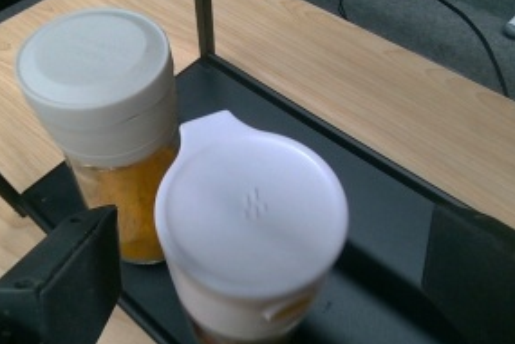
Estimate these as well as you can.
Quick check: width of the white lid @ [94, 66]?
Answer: Around 5.2 cm across.
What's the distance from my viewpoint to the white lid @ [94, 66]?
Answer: Its depth is about 13.8 cm.
